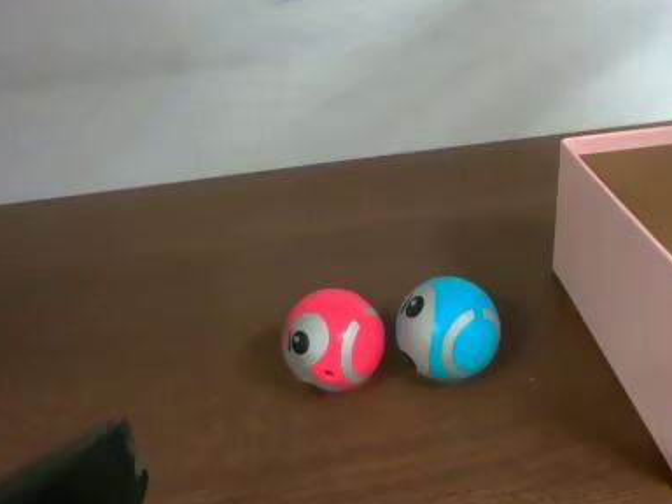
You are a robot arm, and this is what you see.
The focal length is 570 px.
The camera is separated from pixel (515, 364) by 0.332 metres.
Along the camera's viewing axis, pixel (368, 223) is 0.505 metres out.
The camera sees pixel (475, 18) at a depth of 0.547 metres.
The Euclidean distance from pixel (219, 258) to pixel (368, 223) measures 0.129 metres.
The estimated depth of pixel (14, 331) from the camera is 0.448 metres.
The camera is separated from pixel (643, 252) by 0.256 metres.
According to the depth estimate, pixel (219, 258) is 0.493 metres from the camera.
